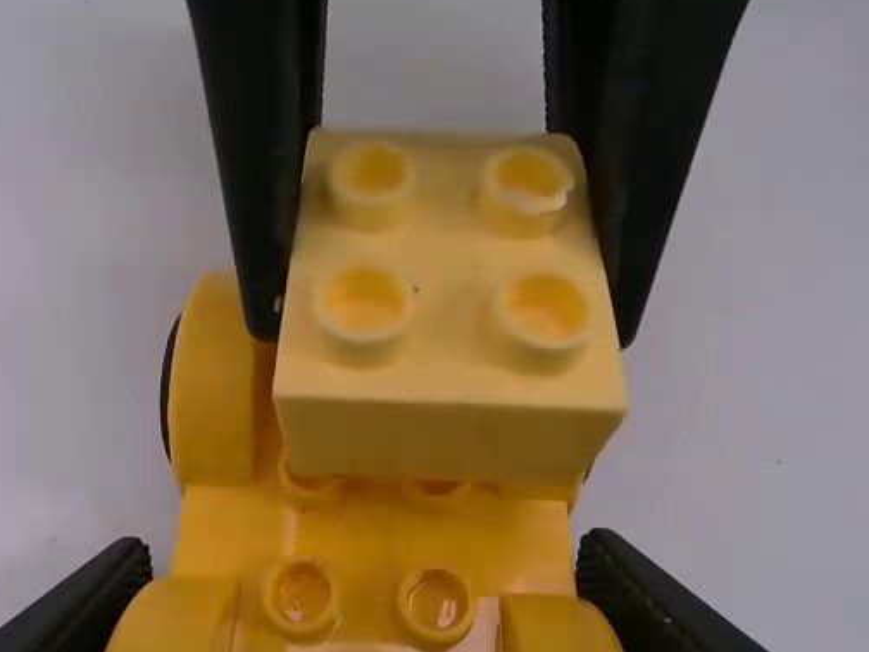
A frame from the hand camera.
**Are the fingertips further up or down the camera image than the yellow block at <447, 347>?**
In the camera image, the fingertips appear further down.

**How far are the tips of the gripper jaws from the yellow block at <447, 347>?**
About 45 millimetres from the yellow block at <447, 347>.

